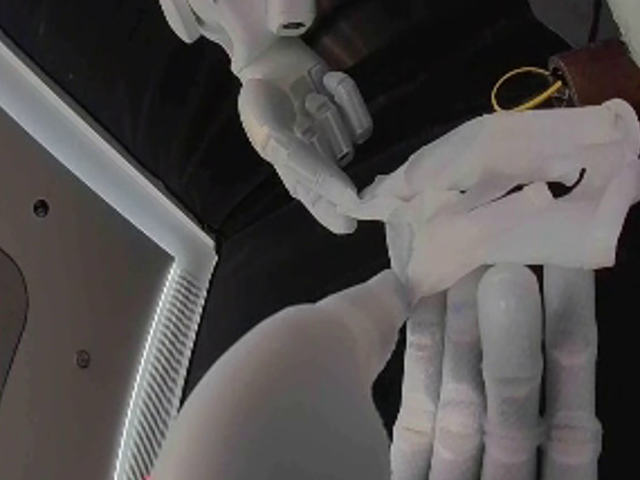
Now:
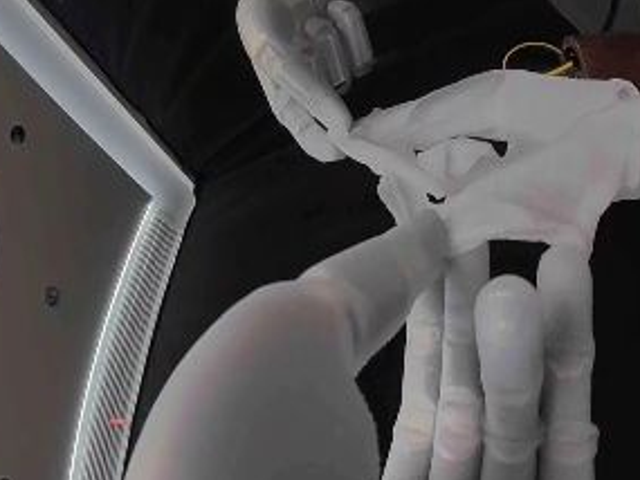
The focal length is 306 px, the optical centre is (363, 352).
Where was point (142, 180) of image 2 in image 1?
[163, 242]
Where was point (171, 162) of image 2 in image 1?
[191, 222]
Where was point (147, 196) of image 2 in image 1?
[169, 257]
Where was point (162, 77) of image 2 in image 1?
[175, 142]
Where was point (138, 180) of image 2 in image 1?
[159, 242]
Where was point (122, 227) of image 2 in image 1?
[147, 289]
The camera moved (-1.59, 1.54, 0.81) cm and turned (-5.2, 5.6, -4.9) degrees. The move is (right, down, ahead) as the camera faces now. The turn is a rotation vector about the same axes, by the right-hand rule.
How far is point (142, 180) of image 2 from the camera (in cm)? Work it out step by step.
Match in image 1: (163, 242)
Lens distortion: too large to triangulate
Depth by eye ≈ 106.7 cm
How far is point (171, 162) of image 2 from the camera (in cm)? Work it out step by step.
Match in image 1: (191, 222)
Lens distortion: too large to triangulate
Depth by eye ≈ 120.0 cm
